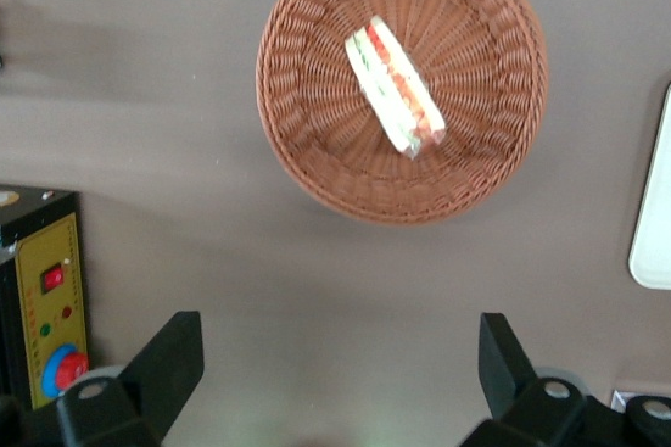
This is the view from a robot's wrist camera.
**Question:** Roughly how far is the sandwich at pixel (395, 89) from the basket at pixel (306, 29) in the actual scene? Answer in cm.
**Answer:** That's roughly 13.0cm.

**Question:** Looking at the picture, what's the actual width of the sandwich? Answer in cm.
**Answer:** roughly 5.4cm

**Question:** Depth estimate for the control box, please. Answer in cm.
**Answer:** Approximately 49.9cm.

